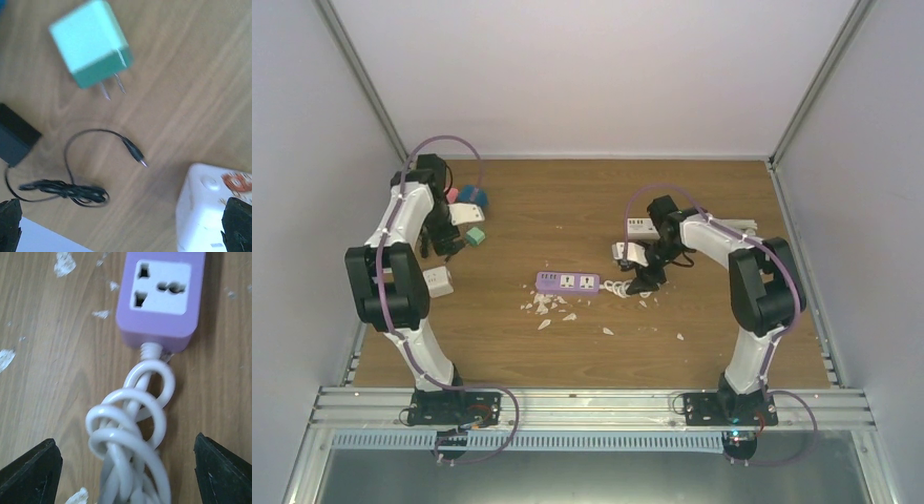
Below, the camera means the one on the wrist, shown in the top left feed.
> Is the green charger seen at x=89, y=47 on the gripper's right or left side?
left
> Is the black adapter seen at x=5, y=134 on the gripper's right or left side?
left
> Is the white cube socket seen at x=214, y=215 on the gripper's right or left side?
right
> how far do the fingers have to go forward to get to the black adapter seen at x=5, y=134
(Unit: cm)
9.6 cm
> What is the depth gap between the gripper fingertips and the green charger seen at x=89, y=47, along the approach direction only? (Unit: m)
0.077 m
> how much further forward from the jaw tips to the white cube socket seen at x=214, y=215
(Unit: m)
0.035 m
